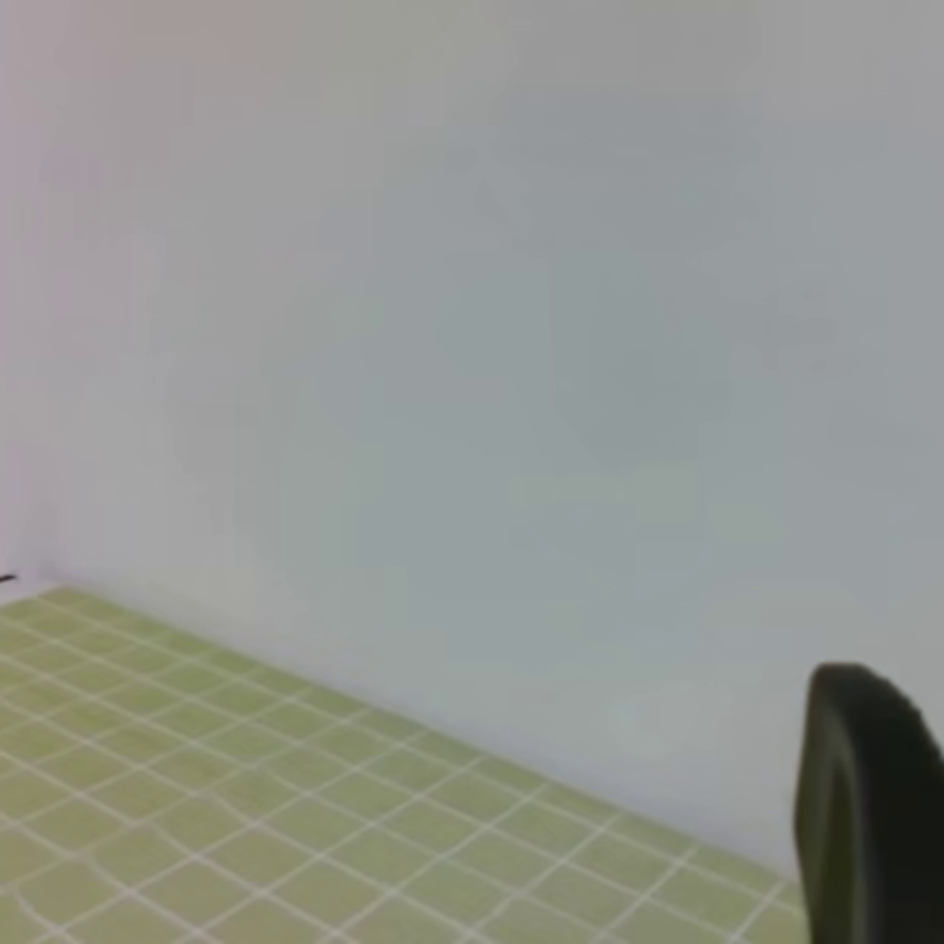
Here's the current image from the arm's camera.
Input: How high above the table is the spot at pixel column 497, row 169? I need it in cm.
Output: Its height is 34.0 centimetres.
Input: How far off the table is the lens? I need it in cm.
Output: The camera is at 33.7 centimetres.
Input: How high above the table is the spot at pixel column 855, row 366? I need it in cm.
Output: Its height is 26.3 centimetres.
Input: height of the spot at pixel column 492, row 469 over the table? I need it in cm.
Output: It's 17.3 centimetres up.
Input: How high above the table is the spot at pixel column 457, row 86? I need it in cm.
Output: It's 38.2 centimetres up.
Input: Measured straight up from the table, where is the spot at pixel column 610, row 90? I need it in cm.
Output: It's 38.1 centimetres up.
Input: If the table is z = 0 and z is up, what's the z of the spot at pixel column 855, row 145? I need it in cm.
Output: Its height is 36.0 centimetres.
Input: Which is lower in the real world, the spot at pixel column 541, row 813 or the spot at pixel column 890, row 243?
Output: The spot at pixel column 541, row 813 is lower.
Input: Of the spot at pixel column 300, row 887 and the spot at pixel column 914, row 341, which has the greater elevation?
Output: It's the spot at pixel column 914, row 341.
